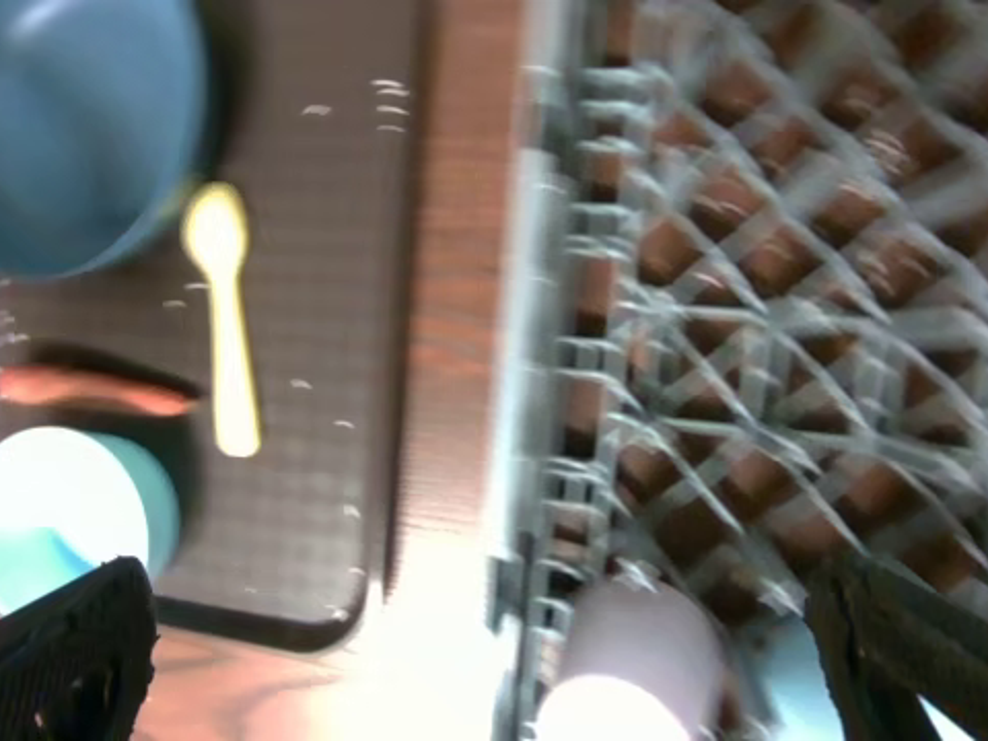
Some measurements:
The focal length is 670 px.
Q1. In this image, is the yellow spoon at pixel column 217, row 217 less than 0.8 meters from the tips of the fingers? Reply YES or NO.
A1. YES.

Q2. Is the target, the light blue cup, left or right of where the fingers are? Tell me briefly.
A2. left

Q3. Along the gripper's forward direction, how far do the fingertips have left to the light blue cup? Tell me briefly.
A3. Looks like 0.266 meters.

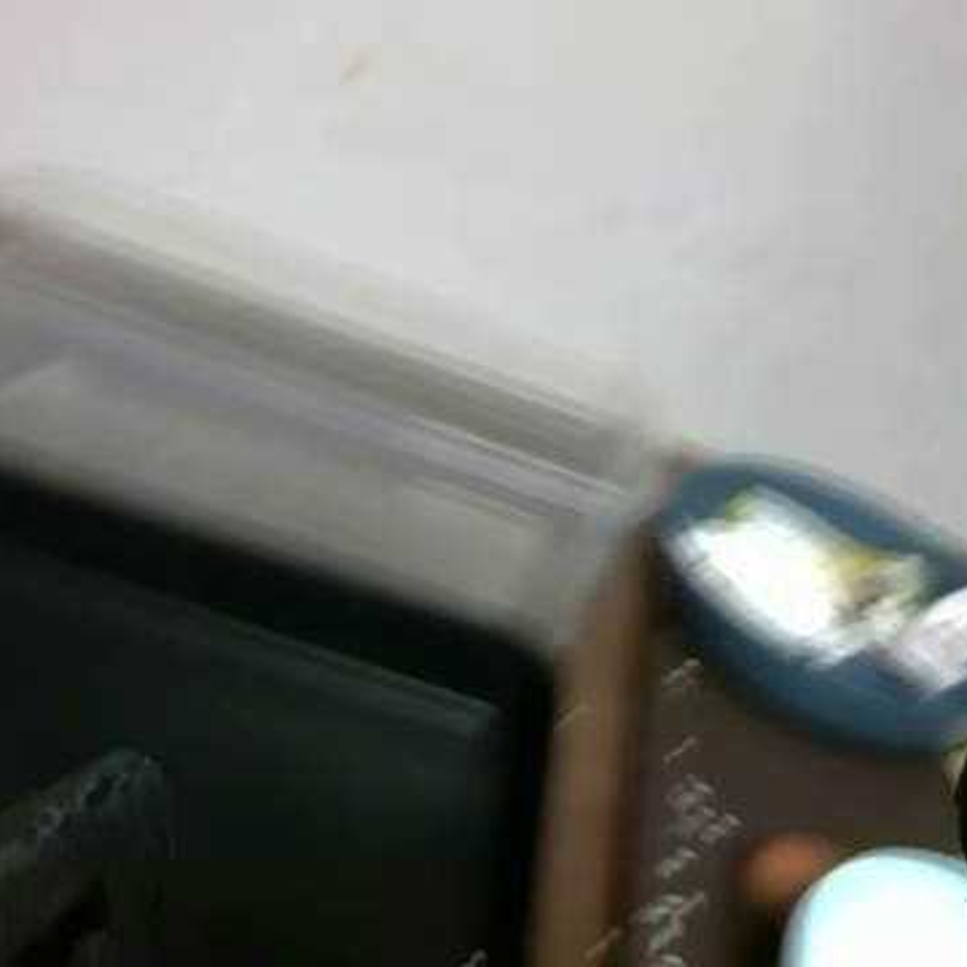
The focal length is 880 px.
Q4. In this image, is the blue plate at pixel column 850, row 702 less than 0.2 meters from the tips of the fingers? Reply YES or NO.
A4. NO.

